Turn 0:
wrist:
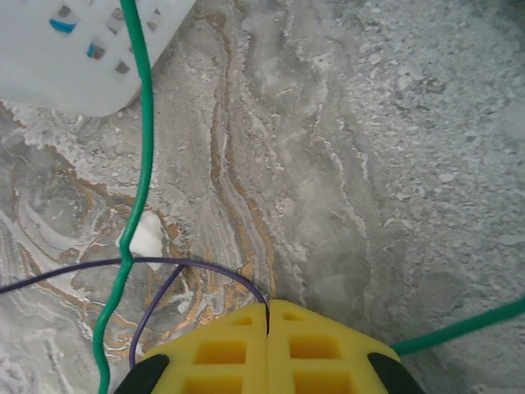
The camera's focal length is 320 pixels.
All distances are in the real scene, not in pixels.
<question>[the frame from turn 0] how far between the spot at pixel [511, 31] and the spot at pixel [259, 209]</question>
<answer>approximately 9.4 cm</answer>
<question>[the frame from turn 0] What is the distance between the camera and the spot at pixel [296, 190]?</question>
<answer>approximately 10.4 cm</answer>
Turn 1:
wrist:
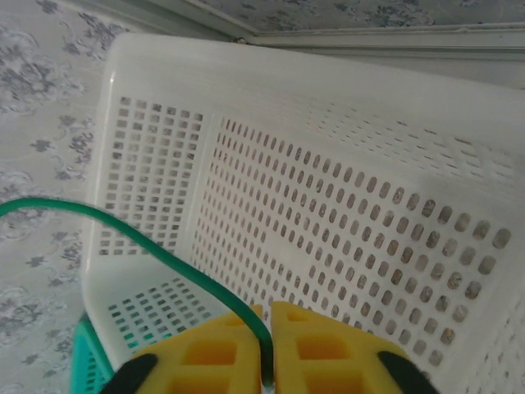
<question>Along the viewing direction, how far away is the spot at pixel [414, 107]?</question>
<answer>approximately 9.9 cm</answer>
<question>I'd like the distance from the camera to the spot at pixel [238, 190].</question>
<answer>approximately 30.4 cm</answer>
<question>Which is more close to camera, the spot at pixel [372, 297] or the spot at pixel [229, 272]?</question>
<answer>the spot at pixel [372, 297]</answer>
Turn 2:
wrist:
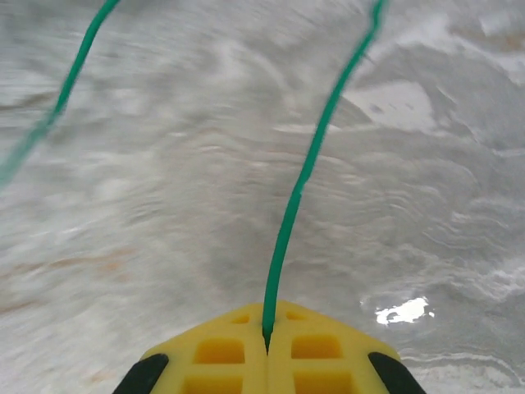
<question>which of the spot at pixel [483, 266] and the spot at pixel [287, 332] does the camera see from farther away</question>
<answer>the spot at pixel [483, 266]</answer>
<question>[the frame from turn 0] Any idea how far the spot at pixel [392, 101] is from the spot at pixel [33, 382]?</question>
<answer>approximately 16.0 cm</answer>
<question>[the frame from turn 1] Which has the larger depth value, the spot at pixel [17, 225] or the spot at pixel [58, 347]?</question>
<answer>the spot at pixel [58, 347]</answer>
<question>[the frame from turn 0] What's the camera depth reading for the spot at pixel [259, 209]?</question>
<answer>approximately 10.6 cm</answer>
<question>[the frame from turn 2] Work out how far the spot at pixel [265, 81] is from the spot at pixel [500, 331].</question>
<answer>approximately 13.6 cm</answer>
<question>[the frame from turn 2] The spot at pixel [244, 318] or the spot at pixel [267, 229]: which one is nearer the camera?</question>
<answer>the spot at pixel [244, 318]</answer>
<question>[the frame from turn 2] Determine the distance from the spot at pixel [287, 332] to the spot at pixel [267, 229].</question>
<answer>approximately 6.2 cm</answer>
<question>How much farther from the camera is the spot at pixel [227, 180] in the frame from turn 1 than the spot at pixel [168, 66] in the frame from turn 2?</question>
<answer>18.4 cm</answer>
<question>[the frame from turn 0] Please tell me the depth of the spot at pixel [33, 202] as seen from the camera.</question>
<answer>approximately 13.5 cm</answer>
